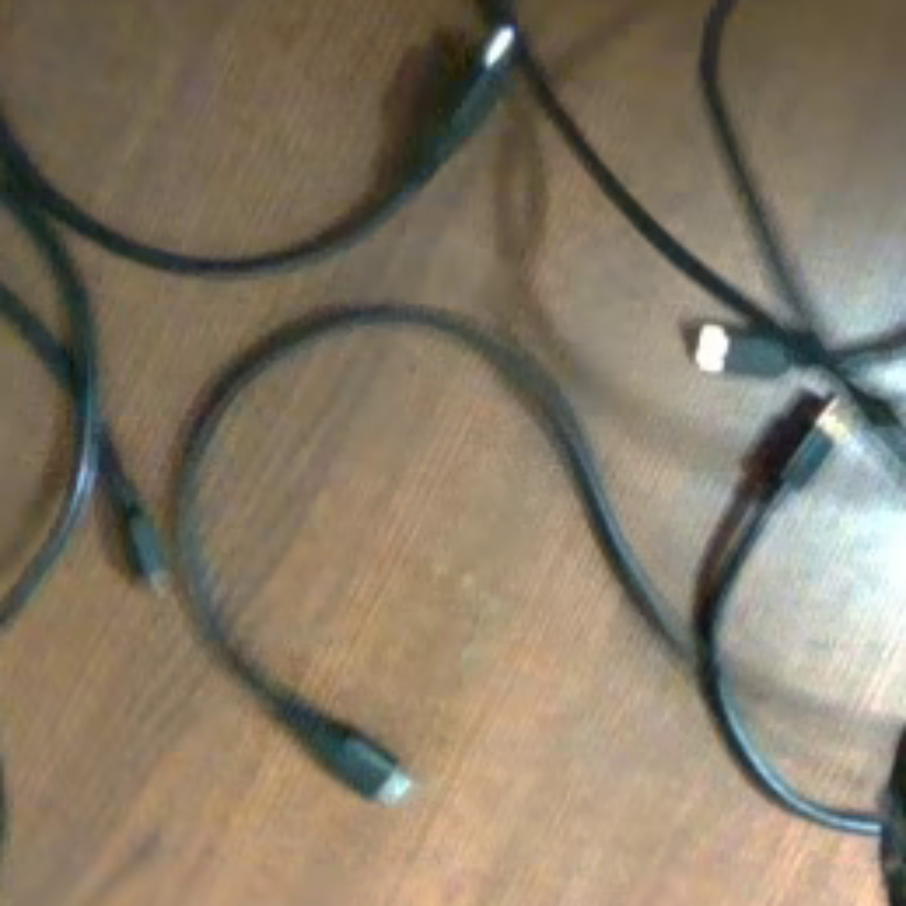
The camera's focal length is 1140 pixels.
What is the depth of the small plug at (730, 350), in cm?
36.9
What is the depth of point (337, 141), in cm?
34.8
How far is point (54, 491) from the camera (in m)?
0.35
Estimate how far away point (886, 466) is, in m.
0.36
